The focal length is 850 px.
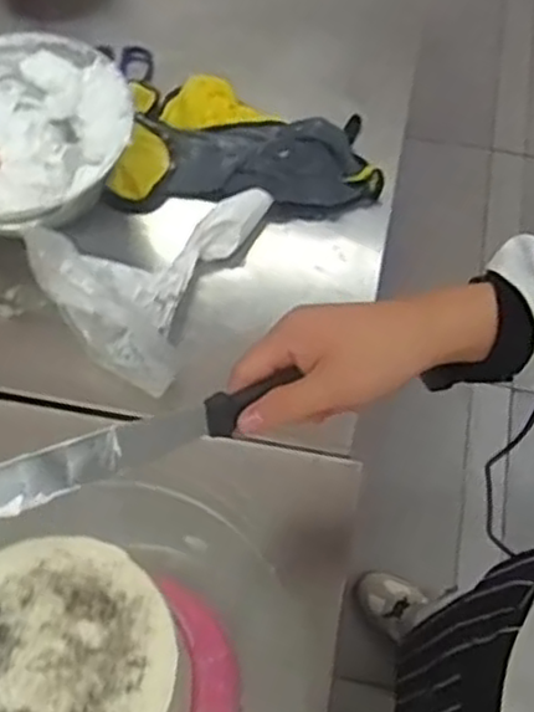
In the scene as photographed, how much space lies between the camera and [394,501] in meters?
1.470

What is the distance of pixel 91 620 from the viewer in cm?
48.5

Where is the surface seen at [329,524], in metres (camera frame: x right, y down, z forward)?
(0.063, 0.169, 0.846)

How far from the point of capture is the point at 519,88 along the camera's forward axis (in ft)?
6.472

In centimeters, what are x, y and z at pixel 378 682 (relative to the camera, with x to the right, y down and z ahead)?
(17.8, 52.3, 134.3)

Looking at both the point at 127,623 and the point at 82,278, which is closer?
the point at 127,623

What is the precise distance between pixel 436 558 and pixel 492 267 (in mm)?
1072

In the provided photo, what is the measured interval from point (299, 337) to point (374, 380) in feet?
0.162

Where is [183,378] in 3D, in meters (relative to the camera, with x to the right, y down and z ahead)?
(-0.077, 0.021, 0.776)

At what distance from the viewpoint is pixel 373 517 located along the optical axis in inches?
58.07

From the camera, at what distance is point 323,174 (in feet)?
2.724

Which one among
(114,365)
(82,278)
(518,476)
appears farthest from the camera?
(518,476)

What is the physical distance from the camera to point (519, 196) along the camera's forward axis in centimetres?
189.9

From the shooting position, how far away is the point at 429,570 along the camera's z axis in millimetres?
1476

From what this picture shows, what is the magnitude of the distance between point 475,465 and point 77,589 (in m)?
1.053

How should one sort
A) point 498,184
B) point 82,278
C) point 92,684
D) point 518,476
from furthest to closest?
point 498,184, point 518,476, point 82,278, point 92,684

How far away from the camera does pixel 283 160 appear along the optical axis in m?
0.822

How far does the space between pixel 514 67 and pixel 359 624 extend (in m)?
1.315

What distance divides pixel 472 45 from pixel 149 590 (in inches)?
67.68

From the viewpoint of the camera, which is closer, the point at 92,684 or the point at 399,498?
the point at 92,684

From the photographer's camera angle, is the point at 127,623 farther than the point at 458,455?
No

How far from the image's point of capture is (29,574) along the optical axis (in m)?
0.497

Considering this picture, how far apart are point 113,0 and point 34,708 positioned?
3.006 feet
